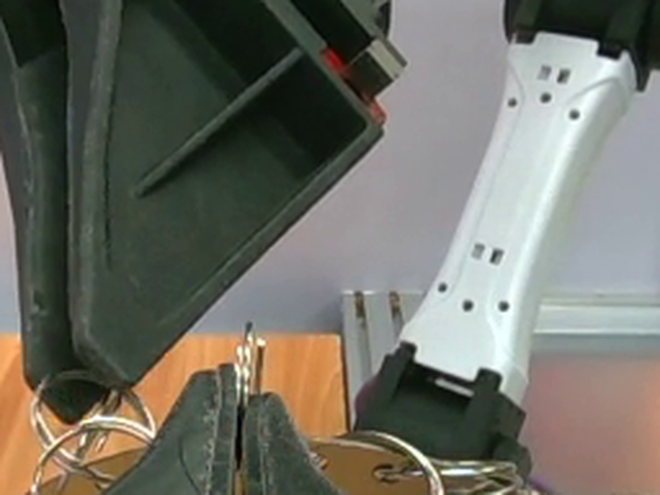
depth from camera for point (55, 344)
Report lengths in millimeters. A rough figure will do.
174
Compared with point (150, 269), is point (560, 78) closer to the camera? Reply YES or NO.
NO
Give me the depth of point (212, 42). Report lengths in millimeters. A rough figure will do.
205
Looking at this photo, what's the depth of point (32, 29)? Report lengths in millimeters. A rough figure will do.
215
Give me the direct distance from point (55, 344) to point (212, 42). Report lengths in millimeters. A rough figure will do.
70
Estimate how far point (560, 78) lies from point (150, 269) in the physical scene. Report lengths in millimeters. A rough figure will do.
416
